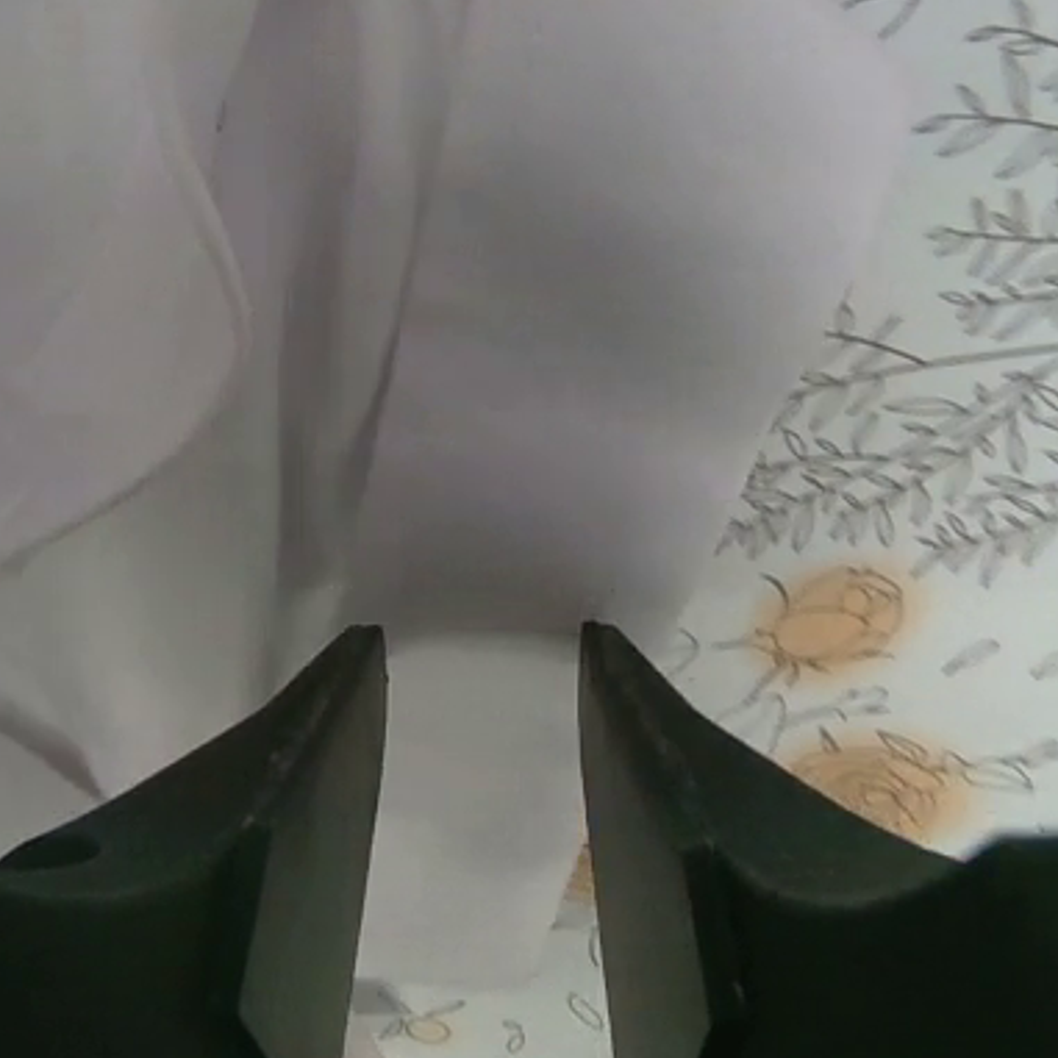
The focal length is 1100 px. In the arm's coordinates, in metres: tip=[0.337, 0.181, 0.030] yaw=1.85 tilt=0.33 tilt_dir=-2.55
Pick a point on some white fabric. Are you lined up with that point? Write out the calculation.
White fabric: pixel (553, 145)
Going straight down, the gripper lands at: (493, 578)
Gap right in the picture ≈ 0.008 m
Gap up in the picture ≈ 0.064 m
Picture right, in the arm's axes = (cos(yaw), sin(yaw)) = (cos(1.85), sin(1.85)) = (-0.276, 0.961)
Picture up, in the arm's axes = (-sin(yaw), cos(yaw)) = (-0.961, -0.276)
Move = gap right * picture right + gap up * picture up = 0.008 * (-0.276, 0.961) + 0.064 * (-0.961, -0.276) = (-0.064, -0.010) m
Goal = tip + move = (0.337, 0.181) + (-0.064, -0.010) = (0.273, 0.171) m
Distance to move = sqrt((-0.064)^2 + (-0.010)^2) = 0.065 m
Lined up (within 0.02 m)? 0.065 >= 0.02, so no
